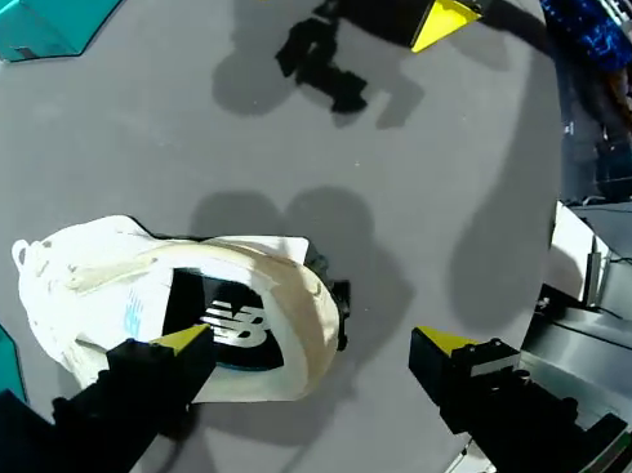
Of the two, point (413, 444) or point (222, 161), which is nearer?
point (222, 161)

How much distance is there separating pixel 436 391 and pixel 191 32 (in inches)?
12.93

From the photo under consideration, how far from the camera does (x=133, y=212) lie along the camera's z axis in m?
0.20

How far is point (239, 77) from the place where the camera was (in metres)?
0.20

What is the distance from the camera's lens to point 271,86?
20.5cm

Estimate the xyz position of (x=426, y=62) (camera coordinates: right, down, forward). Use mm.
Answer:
(110, -175, 217)

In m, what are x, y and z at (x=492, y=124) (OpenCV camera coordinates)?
(0.183, -0.117, 0.225)

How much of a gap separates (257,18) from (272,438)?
412mm

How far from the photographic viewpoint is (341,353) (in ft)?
0.70

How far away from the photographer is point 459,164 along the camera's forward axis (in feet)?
0.73

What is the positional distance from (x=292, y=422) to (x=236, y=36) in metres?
0.37

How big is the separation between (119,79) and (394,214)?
30.3 centimetres

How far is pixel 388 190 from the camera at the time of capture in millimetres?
215

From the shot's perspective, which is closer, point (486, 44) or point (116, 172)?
point (116, 172)

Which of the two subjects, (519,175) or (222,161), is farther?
(519,175)

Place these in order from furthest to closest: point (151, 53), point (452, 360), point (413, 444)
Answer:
point (413, 444) → point (151, 53) → point (452, 360)

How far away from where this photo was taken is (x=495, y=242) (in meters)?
0.23

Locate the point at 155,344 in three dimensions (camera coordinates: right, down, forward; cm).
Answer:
(-5.2, 3.5, 7.2)

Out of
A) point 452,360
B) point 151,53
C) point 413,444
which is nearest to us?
point 452,360

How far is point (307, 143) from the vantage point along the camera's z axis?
20.9cm

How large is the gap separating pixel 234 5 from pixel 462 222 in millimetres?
318

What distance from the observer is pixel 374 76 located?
213mm

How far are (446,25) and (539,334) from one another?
68.5 centimetres
